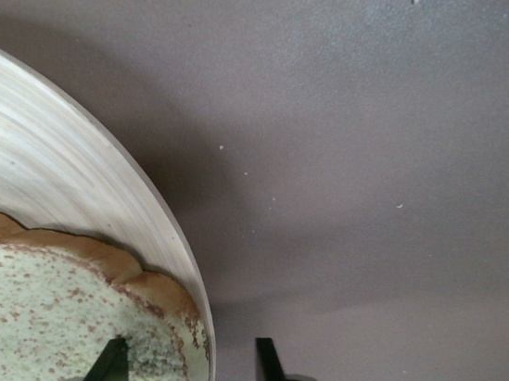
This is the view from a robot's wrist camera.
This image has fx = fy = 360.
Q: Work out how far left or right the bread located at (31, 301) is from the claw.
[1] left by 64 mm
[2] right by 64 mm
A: [1]
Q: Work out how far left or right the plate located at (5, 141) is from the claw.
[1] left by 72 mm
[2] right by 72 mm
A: [1]
